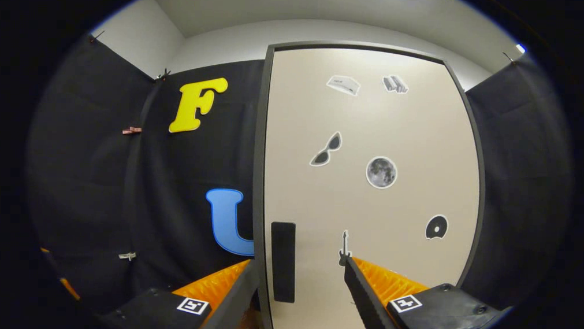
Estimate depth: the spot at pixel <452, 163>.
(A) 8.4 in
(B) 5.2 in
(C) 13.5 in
A
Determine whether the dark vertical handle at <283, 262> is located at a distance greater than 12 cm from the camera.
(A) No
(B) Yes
B
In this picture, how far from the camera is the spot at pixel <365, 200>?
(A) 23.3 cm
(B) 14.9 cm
A
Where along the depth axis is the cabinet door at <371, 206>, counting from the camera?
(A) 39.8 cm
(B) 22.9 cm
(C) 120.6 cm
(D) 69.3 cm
B
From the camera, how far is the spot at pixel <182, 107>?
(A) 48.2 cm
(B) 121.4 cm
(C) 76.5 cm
C
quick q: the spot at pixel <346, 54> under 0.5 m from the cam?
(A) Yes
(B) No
A
